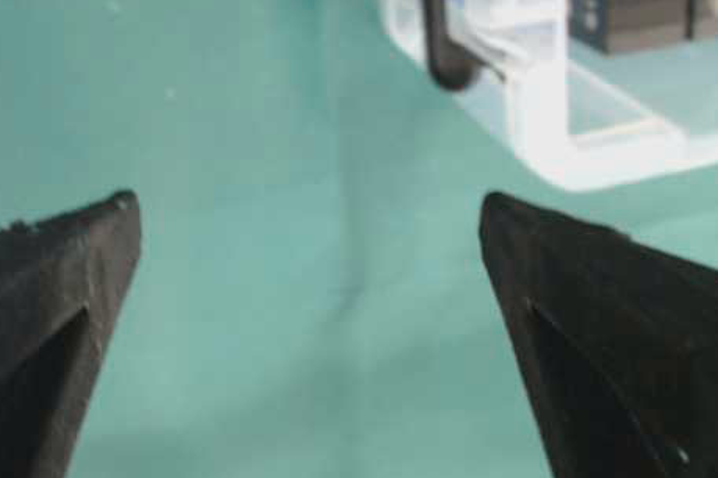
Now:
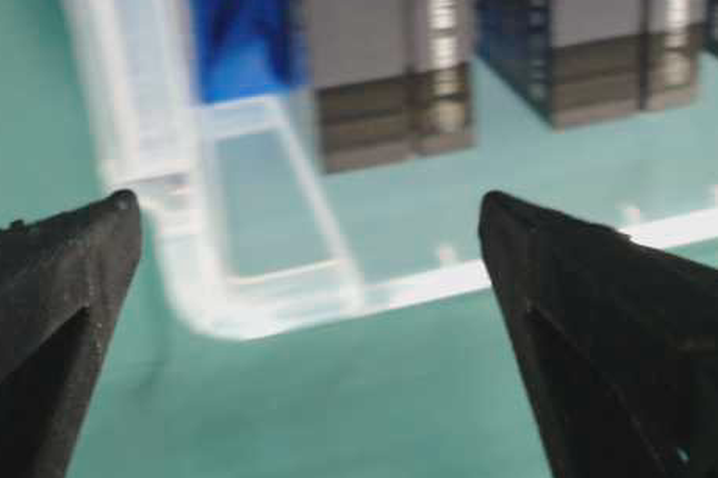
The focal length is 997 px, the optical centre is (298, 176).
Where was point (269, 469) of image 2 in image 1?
[451, 403]
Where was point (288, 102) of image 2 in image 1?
hidden
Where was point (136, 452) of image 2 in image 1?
[330, 387]
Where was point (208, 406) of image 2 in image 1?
[401, 338]
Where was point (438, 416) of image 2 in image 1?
hidden
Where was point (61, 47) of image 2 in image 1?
out of view
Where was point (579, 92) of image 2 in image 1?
out of view
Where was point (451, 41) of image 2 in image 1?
out of view
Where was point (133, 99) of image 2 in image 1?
out of view
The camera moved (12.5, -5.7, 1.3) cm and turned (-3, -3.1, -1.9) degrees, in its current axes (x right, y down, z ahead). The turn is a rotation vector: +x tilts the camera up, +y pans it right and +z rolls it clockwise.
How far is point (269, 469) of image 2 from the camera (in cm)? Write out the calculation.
Match in image 1: (451, 403)
Lens distortion: small
Corrected for the turn = (451, 403) rotated by (3, 3.1, 1.9) degrees = (498, 356)
Shift in x = 498 - 269 = 229 px
Pixels from centre = 498 - 298 = 200 px
Depth = (focal length · move right - pixels from centre · move ahead) / shift = (997 · 12.5 - 200 · 1.3) / 229 = (12462.5 - 260) / 229 = 12202.5 / 229 = 53.3 cm
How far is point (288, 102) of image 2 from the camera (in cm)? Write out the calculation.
Match in image 1: hidden, so can't triangulate
Depth by eye ≈ 39.9 cm
